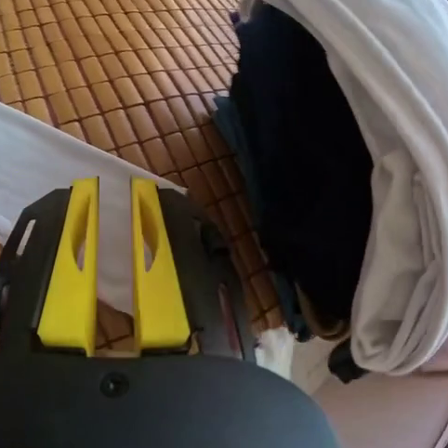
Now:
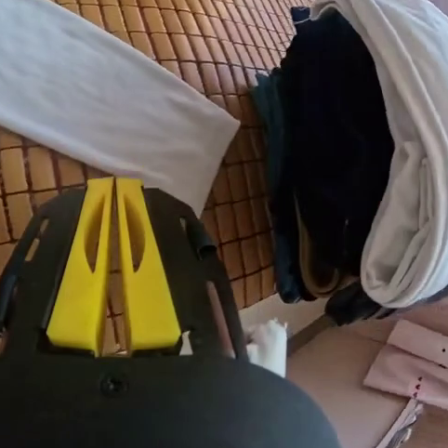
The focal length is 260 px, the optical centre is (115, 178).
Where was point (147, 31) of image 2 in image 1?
[87, 84]
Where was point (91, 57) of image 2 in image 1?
[31, 128]
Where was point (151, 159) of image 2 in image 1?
[109, 223]
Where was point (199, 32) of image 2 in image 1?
[144, 70]
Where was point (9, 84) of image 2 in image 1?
out of view
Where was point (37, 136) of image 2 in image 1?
out of view
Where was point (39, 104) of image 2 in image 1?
out of view
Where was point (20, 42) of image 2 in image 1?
out of view
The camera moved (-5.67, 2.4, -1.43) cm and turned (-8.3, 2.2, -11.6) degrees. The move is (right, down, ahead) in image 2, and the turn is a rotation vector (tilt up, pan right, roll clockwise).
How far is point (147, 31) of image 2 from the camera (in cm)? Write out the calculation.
Match in image 1: (87, 84)
Lens distortion: too large to triangulate
Depth by eye ≈ 29.2 cm
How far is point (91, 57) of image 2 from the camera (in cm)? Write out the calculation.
Match in image 1: (31, 128)
Lens distortion: too large to triangulate
Depth by eye ≈ 26.5 cm
